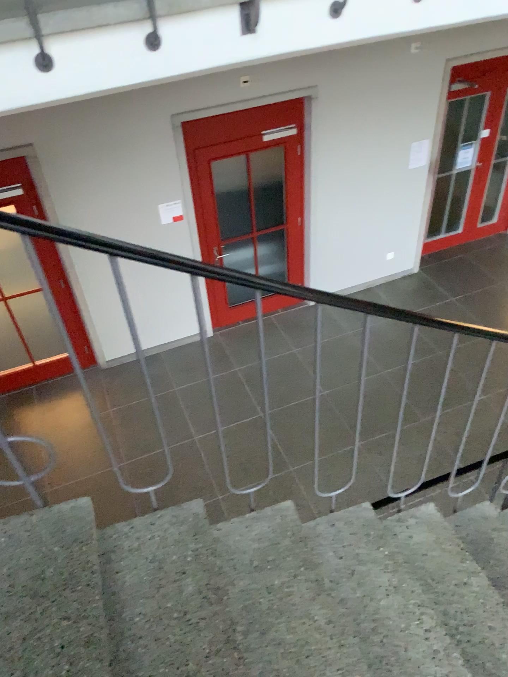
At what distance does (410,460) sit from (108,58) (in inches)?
166

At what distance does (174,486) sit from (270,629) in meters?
3.44

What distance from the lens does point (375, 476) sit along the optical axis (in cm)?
463

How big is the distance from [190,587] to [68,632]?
1.06ft

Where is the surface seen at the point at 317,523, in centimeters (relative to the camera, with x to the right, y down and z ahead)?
(21, 63, 184)

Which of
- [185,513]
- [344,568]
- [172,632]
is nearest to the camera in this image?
[172,632]

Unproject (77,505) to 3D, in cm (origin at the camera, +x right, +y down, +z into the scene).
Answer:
(-46, 46, 147)

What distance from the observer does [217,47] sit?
1.60 metres

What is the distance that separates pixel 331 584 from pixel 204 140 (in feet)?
13.4

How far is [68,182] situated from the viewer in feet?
15.6

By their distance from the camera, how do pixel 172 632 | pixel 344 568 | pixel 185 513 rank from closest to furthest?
pixel 172 632
pixel 185 513
pixel 344 568

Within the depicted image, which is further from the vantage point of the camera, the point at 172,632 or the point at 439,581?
the point at 439,581

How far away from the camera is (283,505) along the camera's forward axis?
1.86m

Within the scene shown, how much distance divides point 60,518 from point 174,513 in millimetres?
338

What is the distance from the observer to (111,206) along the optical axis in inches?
195

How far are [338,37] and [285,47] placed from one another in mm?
172

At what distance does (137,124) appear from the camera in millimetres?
4652

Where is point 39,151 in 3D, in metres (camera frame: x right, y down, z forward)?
(-1.71, -1.45, 4.48)

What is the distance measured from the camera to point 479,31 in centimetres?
222

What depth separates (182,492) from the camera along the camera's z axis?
4801mm

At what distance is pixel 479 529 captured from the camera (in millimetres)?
2199

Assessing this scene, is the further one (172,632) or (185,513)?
(185,513)
